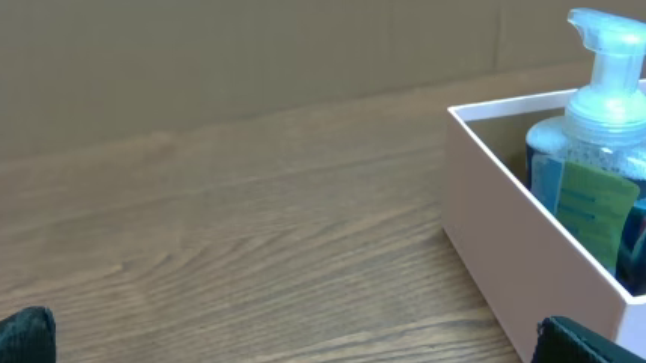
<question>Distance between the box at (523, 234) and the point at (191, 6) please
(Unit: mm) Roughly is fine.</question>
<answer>427</answer>
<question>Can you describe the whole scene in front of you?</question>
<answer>I see a brown wood-grain surface with a plain brownish panel behind it. On the right, an open pale pink box with white edges holds a clear pump bottle of dark blue liquid with a green label. Dark gripper tips show at the two bottom corners of my view.</answer>
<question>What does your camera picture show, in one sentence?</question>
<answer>It shows a pump bottle with blue liquid standing in an open pale pink box on a wooden-looking surface, with my dark gripper tips at the bottom corners.</answer>
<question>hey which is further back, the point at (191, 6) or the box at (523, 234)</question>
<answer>point at (191, 6)</answer>
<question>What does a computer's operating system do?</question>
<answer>It manages the computer's hardware and lets other programs run on it.</answer>
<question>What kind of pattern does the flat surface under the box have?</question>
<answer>Wood grain</answer>
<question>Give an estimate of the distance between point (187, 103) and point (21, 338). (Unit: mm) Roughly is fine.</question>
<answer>525</answer>
